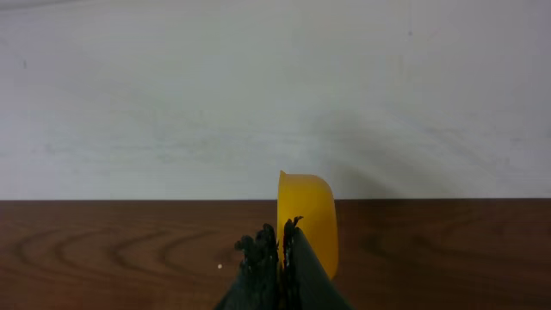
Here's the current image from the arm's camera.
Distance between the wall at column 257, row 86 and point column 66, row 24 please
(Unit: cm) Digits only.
22.5
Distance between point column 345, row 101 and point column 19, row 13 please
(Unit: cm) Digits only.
38.6
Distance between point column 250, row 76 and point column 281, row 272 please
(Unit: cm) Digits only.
29.7
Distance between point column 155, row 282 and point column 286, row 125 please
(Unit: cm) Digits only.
31.5
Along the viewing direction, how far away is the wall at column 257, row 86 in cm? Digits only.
35.0
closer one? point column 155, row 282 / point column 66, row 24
point column 66, row 24
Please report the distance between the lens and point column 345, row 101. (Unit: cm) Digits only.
35.6
